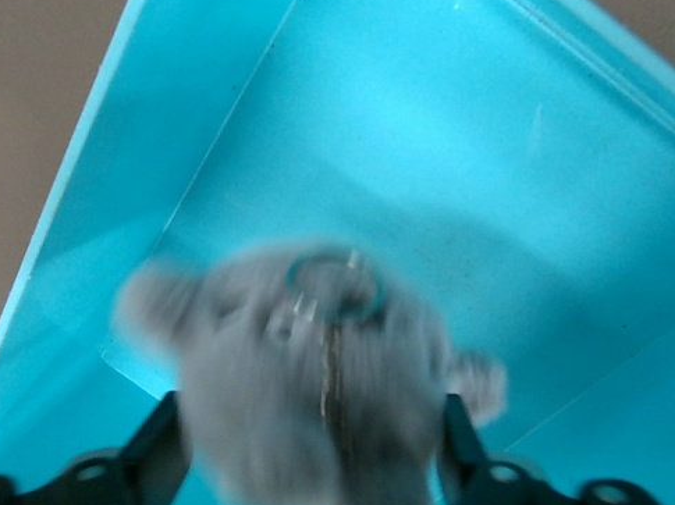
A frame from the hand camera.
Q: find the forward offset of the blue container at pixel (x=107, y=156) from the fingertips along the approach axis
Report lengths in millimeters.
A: 13 mm
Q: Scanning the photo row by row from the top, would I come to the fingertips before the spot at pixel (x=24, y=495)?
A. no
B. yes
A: B
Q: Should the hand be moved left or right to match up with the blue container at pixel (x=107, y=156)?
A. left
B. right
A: A
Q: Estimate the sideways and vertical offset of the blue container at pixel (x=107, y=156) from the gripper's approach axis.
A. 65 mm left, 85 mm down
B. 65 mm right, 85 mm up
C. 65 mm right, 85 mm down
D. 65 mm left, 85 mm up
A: D
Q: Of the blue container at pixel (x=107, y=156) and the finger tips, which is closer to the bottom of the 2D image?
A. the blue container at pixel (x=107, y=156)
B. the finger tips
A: B
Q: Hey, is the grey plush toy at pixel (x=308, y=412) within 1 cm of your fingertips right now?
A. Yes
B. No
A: B
